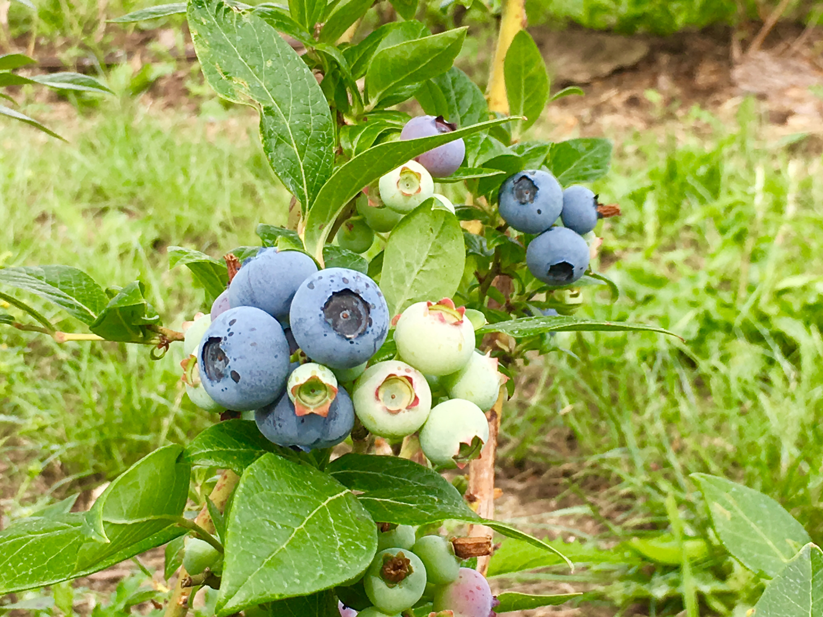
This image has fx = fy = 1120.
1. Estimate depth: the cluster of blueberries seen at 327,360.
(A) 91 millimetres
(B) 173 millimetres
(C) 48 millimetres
(B) 173 millimetres
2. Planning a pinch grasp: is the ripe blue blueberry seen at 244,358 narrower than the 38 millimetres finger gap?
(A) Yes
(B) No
(A) Yes
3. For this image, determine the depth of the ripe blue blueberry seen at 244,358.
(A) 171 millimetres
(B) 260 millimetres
(A) 171 millimetres
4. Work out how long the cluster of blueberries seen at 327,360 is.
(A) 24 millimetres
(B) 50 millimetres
(B) 50 millimetres
